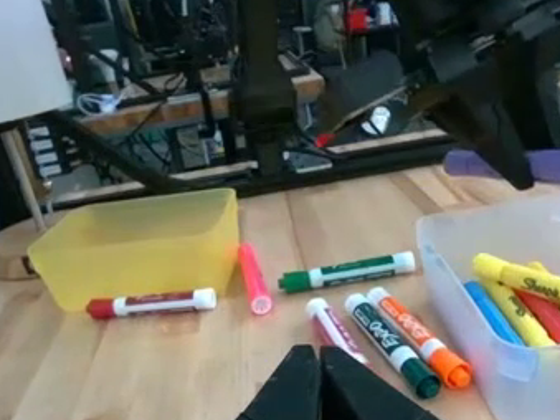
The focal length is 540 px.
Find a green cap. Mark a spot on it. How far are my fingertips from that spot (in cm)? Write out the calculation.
Where the fingertips would meet: at (329, 379), depth ≈ 10.9 cm
Green cap: at (422, 379), depth ≈ 32.8 cm
Forward = object depth - fingertip depth = 32.8 - 10.9 = 21.9 cm
Right of the fingertips ≈ 7.8 cm
Down from the fingertips ≈ 3.7 cm
Distance = √(forward² + right² + down²) = √(21.9² + 7.8² + 3.7²) = 23.5 cm
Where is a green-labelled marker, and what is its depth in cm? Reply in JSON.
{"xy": [385, 338], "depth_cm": 36.9}
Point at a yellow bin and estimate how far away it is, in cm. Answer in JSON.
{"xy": [147, 245], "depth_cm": 47.5}
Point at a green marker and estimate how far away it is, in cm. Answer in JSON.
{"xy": [374, 268], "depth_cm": 47.7}
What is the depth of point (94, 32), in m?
1.94
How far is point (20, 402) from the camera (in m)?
0.40
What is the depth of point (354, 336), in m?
0.41
